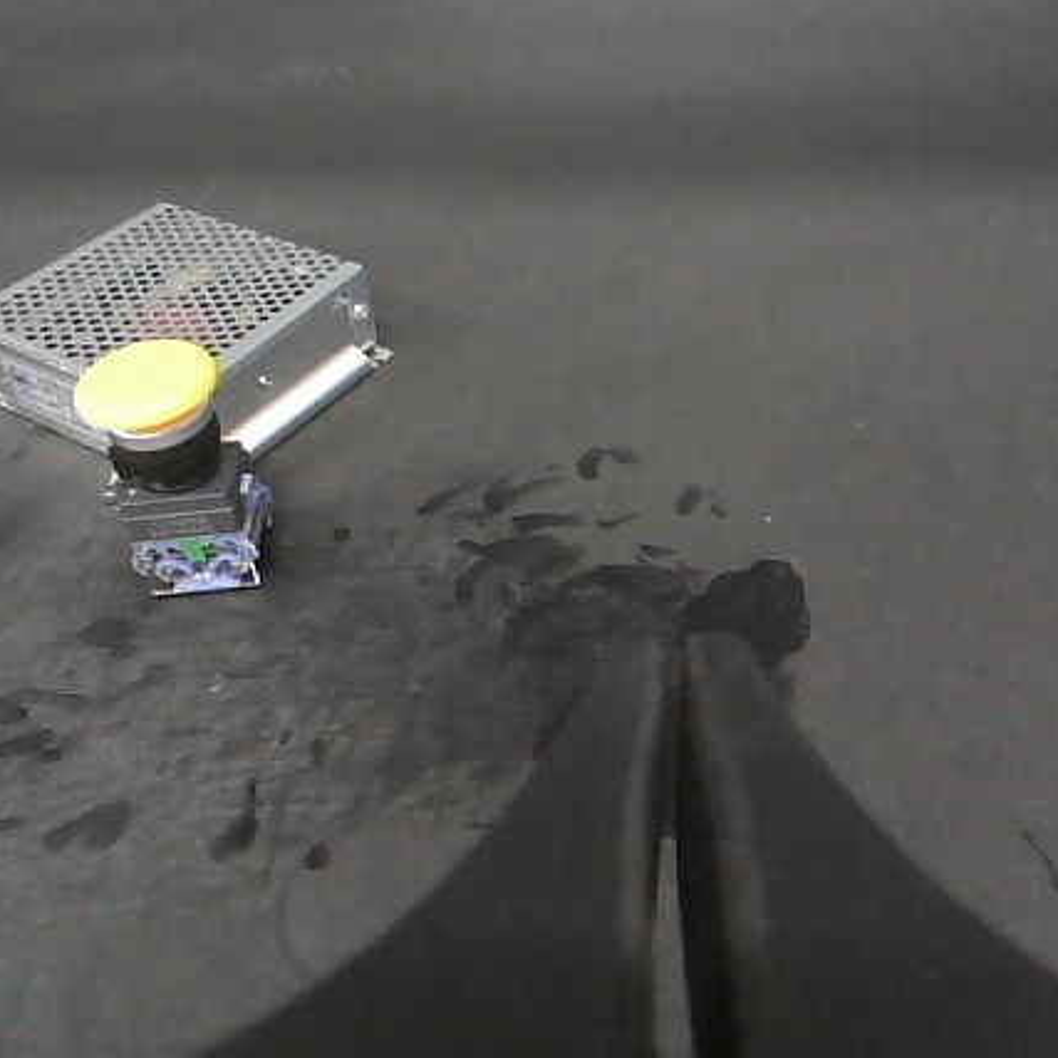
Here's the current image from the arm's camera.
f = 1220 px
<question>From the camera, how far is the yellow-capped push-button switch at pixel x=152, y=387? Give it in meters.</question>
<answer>0.342</answer>
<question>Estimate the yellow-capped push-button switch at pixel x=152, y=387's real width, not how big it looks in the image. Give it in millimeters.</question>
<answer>38</answer>
